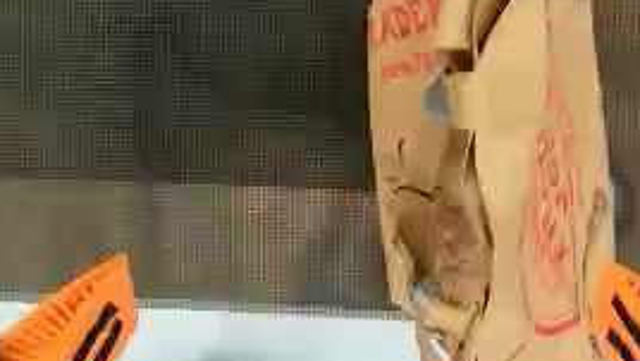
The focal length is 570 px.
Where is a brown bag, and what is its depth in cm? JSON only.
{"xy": [483, 68], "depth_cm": 20.9}
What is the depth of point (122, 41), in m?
0.523
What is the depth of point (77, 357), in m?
0.142
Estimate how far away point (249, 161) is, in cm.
52.7
